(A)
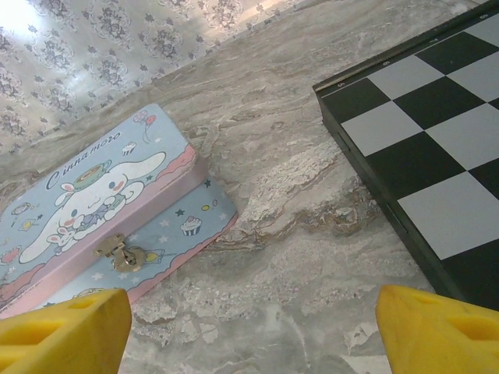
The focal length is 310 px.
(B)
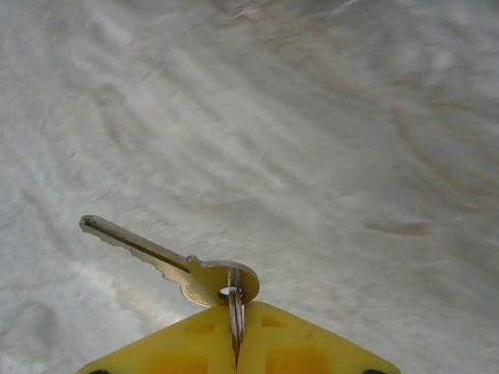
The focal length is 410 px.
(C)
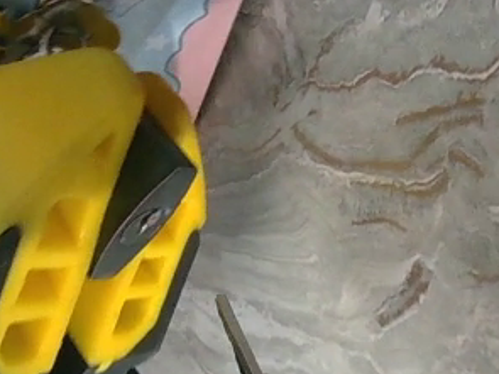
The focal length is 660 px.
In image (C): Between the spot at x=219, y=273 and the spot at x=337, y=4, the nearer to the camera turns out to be the spot at x=337, y=4.
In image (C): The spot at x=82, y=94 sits 12.4 cm from the camera.
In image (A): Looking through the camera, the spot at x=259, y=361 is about 18.5 cm away.
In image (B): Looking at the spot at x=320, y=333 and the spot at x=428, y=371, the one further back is the spot at x=428, y=371.
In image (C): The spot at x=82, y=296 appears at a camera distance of 14.4 cm.
